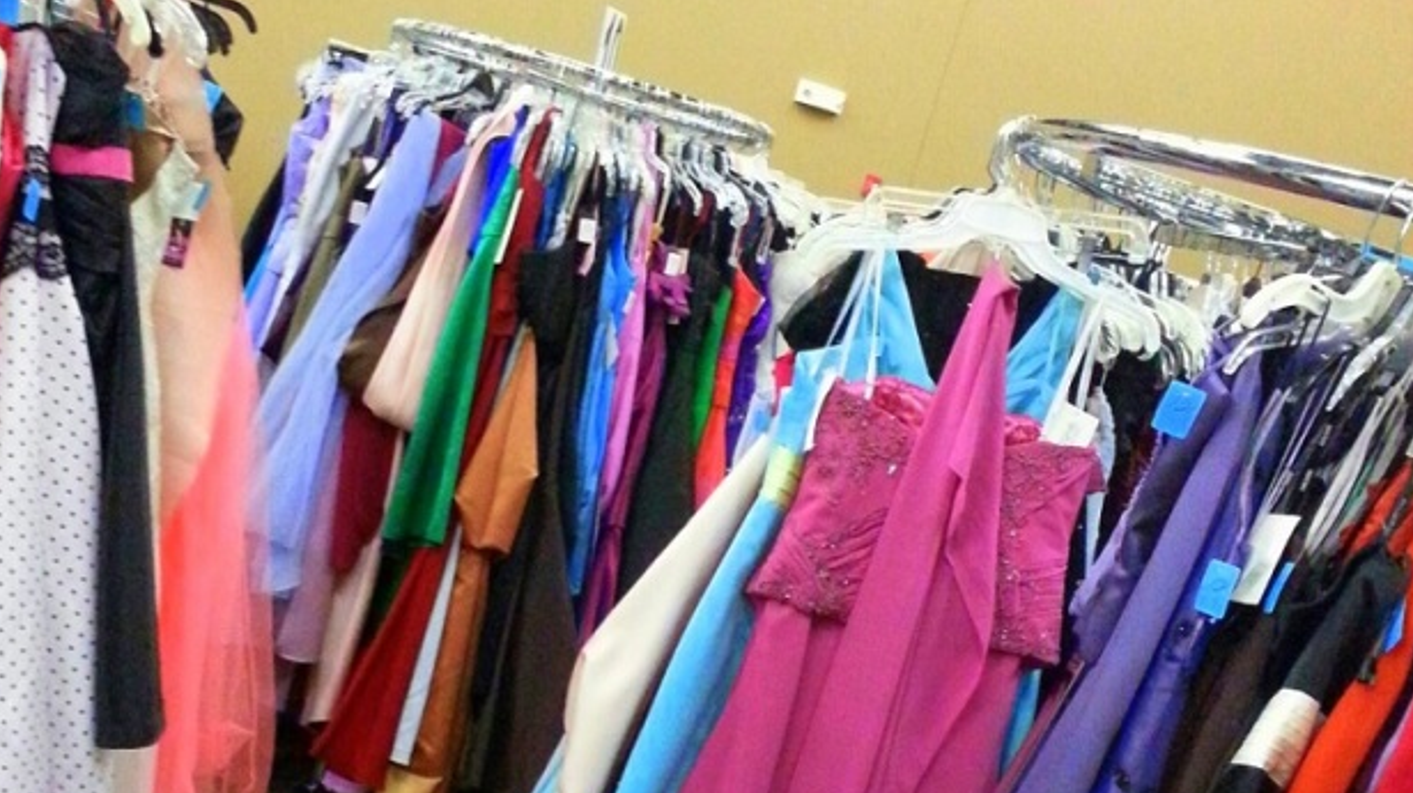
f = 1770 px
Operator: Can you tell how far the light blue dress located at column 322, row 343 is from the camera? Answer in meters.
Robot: 3.48 meters
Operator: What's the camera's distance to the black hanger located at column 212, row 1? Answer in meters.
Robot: 2.89 meters
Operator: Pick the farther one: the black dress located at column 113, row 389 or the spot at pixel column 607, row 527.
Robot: The spot at pixel column 607, row 527
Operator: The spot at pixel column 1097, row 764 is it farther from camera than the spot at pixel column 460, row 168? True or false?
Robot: False
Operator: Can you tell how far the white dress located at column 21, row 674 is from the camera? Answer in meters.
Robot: 2.34 meters
